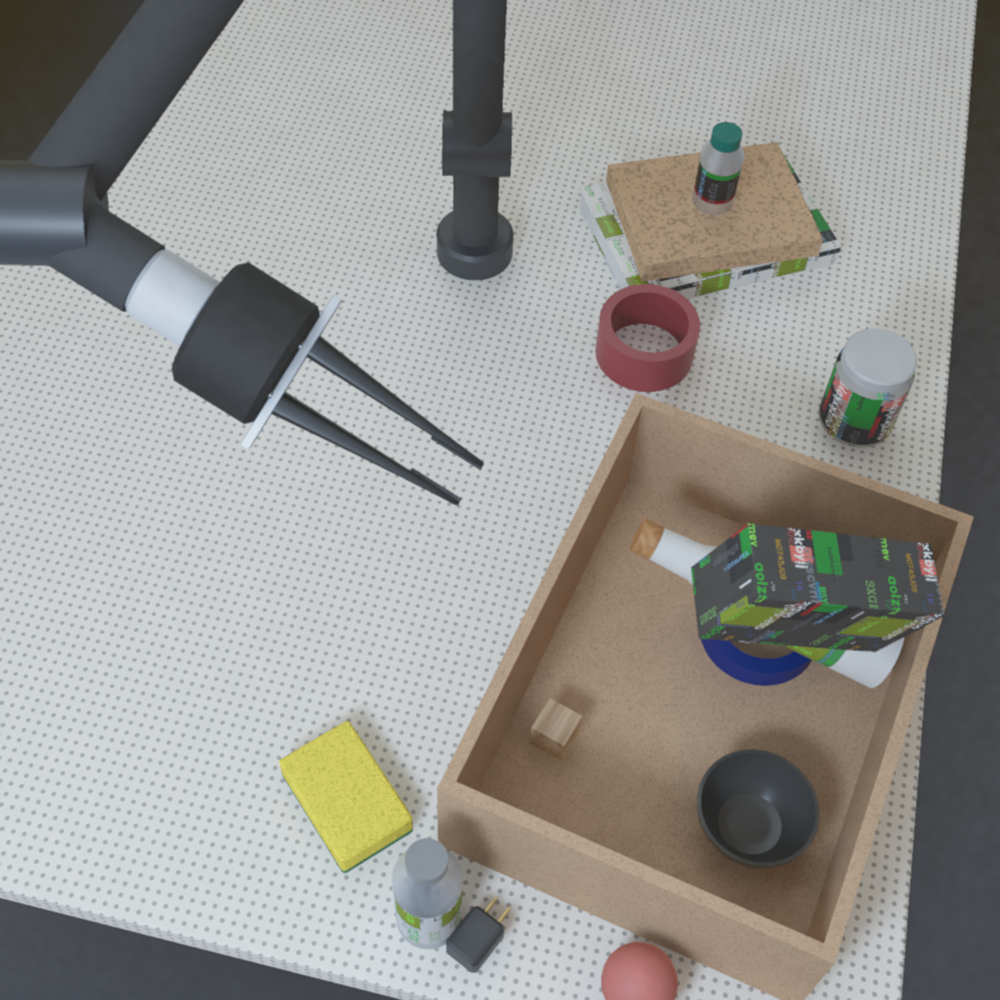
In this image, the depth of the bottle located at <719, 170> is roughly 138.8 cm.
The direct distance between the bowl located at <757, 809> and the charger located at <476, 938> works out to 25.3 cm.
Between point <25, 195> and point <571, 732>, the one that comes first in depth is point <25, 195>.
As far as I can tell, point <124, 23> is 258.8 cm from the camera.
